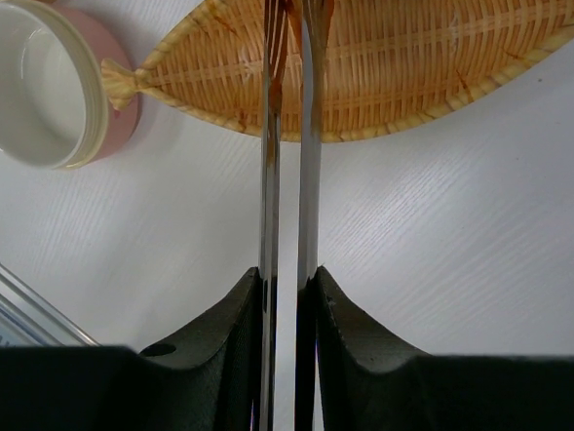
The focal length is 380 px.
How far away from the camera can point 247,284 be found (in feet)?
0.393

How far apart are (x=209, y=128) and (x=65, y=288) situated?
0.260m

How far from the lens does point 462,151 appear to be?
0.246 m

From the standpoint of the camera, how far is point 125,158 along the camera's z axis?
329 mm

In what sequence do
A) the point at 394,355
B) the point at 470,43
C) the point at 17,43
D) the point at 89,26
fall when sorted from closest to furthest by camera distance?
1. the point at 394,355
2. the point at 470,43
3. the point at 89,26
4. the point at 17,43

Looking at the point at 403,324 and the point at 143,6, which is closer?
the point at 143,6

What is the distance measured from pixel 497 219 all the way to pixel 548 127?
6.5 cm

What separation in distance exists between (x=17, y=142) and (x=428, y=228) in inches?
12.53

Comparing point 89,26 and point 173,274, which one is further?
point 173,274

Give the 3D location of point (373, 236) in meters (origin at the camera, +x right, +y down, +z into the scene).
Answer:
(0.065, 0.016, 0.286)

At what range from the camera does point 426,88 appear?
0.733ft

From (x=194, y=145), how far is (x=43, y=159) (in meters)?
0.114

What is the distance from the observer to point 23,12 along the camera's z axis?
0.811ft

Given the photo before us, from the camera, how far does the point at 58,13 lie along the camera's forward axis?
0.824 feet

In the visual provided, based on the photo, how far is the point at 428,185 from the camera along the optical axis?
0.855 ft

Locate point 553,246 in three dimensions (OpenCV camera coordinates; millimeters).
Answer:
(179, 21, 249)

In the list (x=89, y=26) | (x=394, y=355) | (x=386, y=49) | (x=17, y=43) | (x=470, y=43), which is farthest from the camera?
(x=17, y=43)

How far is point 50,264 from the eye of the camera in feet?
1.338

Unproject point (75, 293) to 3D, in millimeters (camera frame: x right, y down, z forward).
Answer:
(-228, 84, 412)

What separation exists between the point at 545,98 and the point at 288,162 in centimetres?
16.7

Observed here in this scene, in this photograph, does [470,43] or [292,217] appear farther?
[292,217]

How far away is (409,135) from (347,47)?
69 millimetres

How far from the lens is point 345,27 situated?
9.21 inches
